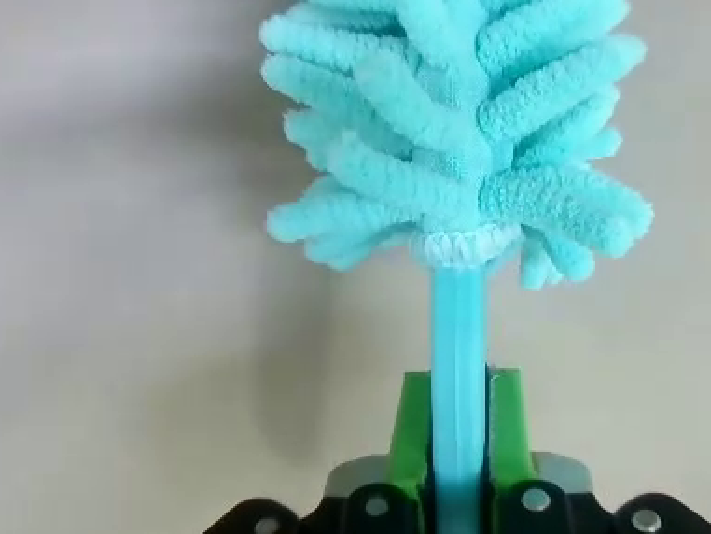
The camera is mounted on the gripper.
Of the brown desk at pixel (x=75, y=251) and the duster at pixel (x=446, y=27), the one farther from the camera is the brown desk.
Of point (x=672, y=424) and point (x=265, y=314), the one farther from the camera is point (x=672, y=424).
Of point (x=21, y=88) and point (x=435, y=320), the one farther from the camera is point (x=21, y=88).
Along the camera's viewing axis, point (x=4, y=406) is 18 cm out.
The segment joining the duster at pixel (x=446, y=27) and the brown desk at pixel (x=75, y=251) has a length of 12 cm.
